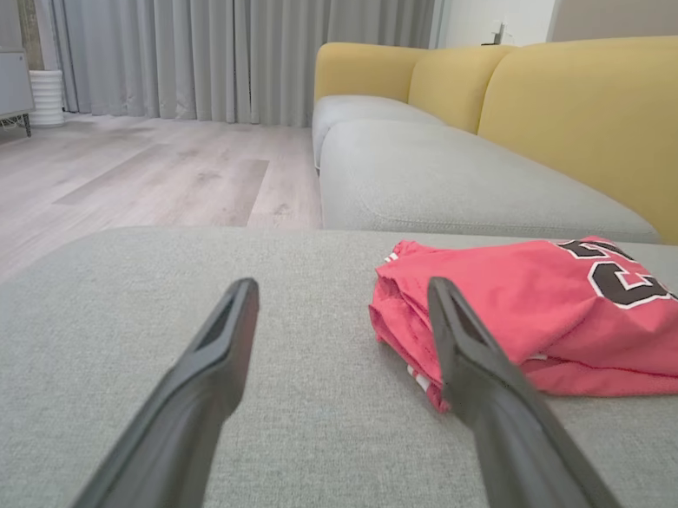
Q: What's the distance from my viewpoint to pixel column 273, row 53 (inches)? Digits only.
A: 132.8
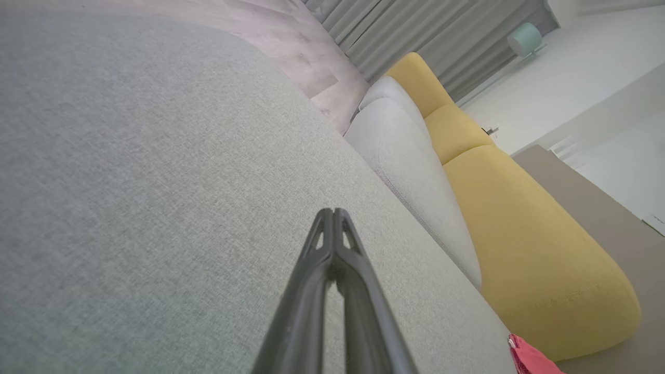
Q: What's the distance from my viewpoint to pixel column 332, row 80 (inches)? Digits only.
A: 81.3
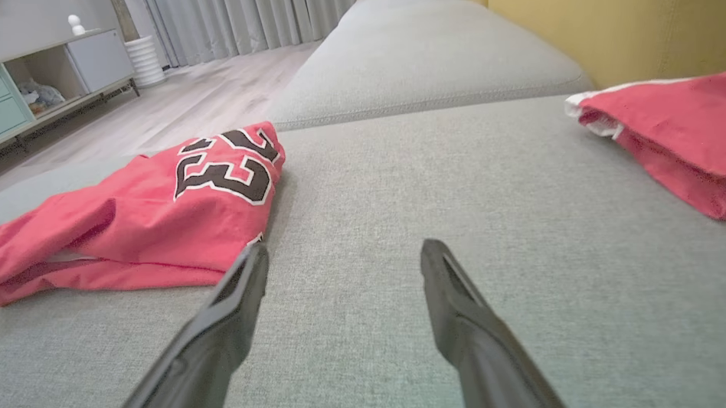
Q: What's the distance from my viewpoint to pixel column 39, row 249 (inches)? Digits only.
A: 8.5
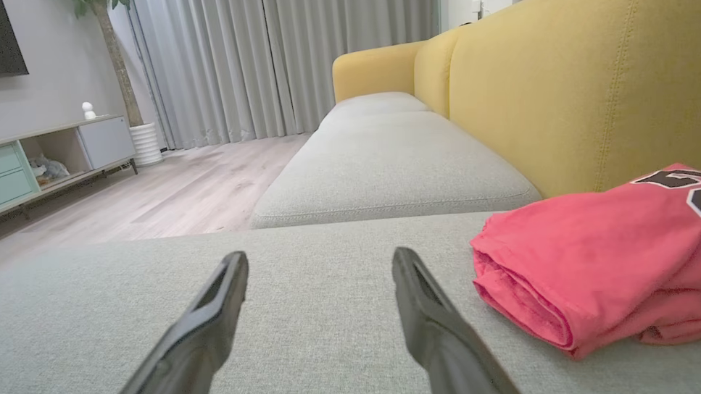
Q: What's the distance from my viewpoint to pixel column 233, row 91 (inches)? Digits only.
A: 143.4
